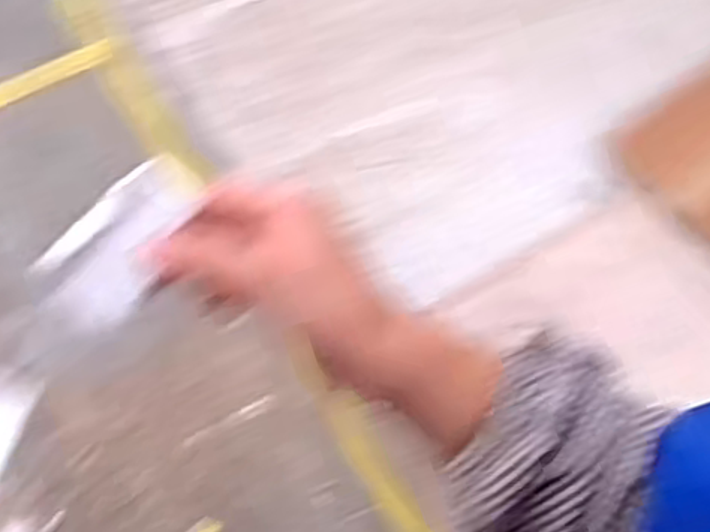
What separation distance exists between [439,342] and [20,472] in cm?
112.9

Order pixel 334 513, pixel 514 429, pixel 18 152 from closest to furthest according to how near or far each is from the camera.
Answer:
1. pixel 514 429
2. pixel 334 513
3. pixel 18 152

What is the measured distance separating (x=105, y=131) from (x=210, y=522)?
0.71 m

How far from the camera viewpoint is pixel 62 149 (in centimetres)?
161.9

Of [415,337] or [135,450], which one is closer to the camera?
[415,337]

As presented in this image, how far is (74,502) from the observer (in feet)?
4.54

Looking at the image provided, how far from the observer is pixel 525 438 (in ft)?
1.24

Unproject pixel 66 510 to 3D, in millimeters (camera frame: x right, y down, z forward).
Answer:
(-424, 359, 1381)

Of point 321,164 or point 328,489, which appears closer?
point 321,164

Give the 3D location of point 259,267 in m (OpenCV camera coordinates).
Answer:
(-0.041, 0.001, 0.409)

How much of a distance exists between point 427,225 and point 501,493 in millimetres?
332

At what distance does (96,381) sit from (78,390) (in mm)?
31

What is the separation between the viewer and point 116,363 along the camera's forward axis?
4.839 ft

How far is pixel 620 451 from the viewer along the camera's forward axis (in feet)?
1.24

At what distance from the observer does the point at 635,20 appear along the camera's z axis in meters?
0.79

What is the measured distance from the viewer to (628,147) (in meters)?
0.70

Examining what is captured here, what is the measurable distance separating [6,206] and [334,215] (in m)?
1.08

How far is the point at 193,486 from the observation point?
1373mm

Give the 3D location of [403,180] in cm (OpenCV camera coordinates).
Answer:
(3.6, -6.3, 69.8)

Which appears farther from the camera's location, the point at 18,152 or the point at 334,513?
the point at 18,152

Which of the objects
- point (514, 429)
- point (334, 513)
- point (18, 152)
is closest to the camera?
point (514, 429)

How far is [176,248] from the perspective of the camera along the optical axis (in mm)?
416

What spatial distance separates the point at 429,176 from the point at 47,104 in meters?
1.08
